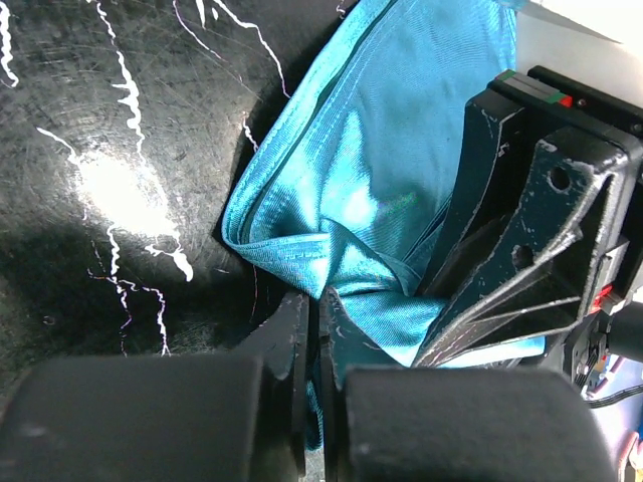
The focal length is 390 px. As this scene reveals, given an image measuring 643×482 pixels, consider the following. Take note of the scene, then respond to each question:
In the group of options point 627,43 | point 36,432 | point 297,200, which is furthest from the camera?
point 297,200

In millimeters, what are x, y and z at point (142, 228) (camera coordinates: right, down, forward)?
(-55, -5, 119)

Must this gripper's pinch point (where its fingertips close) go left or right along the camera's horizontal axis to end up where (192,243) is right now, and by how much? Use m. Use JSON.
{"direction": "left", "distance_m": 0.041}

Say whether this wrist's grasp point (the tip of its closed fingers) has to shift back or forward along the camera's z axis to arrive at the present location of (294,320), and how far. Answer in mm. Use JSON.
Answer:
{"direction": "back", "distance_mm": 42}

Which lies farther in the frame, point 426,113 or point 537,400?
point 426,113

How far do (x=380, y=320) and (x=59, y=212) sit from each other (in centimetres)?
11.8

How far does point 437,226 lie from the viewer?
202 millimetres

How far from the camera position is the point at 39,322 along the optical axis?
0.346 ft

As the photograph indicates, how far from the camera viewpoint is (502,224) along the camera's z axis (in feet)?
0.539

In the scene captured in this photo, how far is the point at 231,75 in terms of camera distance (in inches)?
5.08

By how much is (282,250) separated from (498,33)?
0.574ft

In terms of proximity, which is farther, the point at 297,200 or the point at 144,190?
the point at 297,200

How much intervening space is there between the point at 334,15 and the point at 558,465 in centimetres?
16.2

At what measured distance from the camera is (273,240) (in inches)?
5.45

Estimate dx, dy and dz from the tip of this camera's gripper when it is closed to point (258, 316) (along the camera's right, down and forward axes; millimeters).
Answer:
(-23, 8, 1)

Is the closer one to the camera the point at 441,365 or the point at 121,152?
the point at 121,152

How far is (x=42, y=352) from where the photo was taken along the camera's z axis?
10.7cm

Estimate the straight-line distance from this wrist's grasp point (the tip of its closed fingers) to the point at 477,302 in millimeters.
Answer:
64

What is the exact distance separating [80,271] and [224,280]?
0.045 metres

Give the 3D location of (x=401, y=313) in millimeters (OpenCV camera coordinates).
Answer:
(33, 29, 167)

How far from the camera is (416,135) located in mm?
188

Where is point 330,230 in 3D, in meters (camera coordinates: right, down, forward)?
(0.003, -0.006, 0.156)

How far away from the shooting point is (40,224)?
0.335ft

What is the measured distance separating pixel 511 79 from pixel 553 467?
14.7cm

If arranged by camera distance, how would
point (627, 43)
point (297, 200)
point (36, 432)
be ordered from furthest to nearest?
point (297, 200)
point (627, 43)
point (36, 432)

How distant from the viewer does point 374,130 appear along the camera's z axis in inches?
6.74

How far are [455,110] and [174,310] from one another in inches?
6.51
